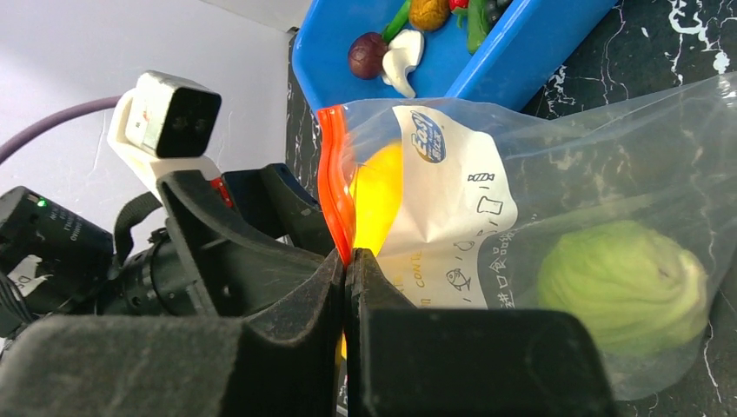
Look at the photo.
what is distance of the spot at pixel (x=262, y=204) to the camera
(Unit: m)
The camera is 0.245 m from the spot at pixel (x=262, y=204).
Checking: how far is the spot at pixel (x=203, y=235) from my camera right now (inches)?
It's about 7.2 in away.
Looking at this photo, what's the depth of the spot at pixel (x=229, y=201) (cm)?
Depth: 21.1 cm.
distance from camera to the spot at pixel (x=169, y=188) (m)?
Looks like 0.177 m.
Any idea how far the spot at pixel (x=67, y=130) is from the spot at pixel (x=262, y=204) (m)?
Estimated: 0.564 m.
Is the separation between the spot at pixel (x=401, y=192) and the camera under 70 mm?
No
